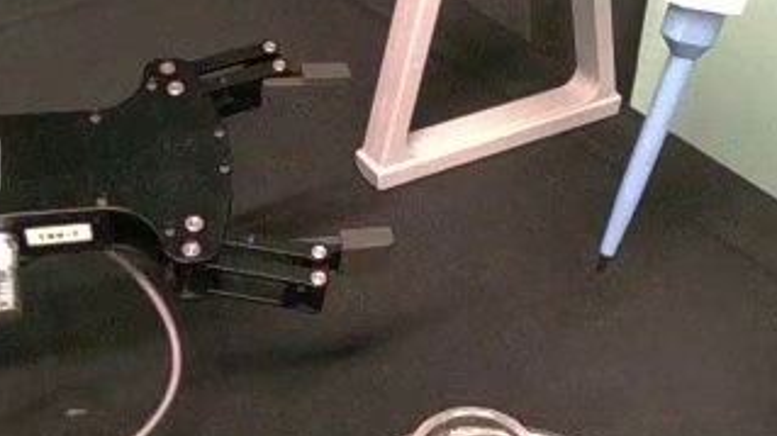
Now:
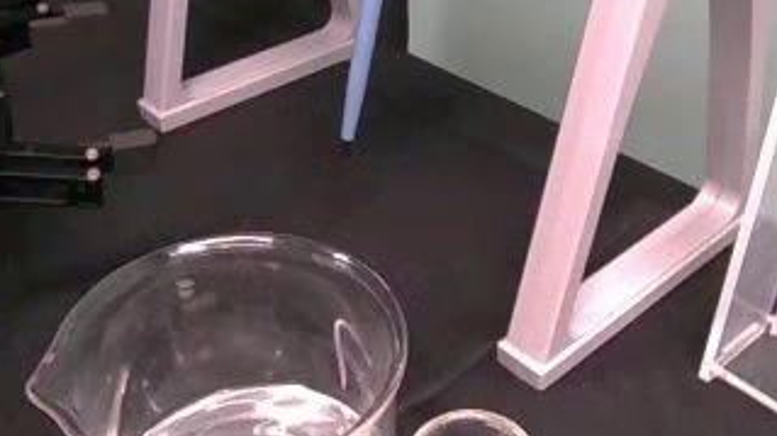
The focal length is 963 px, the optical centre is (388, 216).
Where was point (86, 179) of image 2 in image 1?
[309, 282]
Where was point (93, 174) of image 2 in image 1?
[318, 277]
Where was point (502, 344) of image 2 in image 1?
out of view
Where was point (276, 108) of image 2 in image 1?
[505, 175]
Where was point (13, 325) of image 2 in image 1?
[203, 409]
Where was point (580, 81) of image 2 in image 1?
out of view
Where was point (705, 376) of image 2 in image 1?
out of view
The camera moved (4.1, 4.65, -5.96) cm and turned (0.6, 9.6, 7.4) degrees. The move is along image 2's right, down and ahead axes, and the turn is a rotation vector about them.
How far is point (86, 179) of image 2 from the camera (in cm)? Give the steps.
In image 1: (309, 282)
Lens distortion: small
Corrected for the turn = (309, 282) rotated by (-0.6, -9.6, -7.4) degrees = (153, 315)
Shift in y = 315 - 179 = 136 px
Pixels from centre = 315 - 216 = 99 px
Depth = (focal length * move down - pixels from centre * move ahead) / shift = (963 * 4.65 - 99 * (-5.96)) / 136 = (4477.95 - (-590.04)) / 136 = 5067.99 / 136 = 37.3 cm
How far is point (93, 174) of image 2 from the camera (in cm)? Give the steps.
In image 1: (318, 277)
Lens distortion: small
Corrected for the turn = (318, 277) rotated by (-0.6, -9.6, -7.4) degrees = (162, 308)
Shift in y = 308 - 174 = 134 px
Pixels from centre = 308 - 216 = 92 px
Depth = (focal length * move down - pixels from centre * move ahead) / shift = (963 * 4.65 - 92 * (-5.96)) / 134 = (4477.95 - (-548.32)) / 134 = 5026.27 / 134 = 37.5 cm
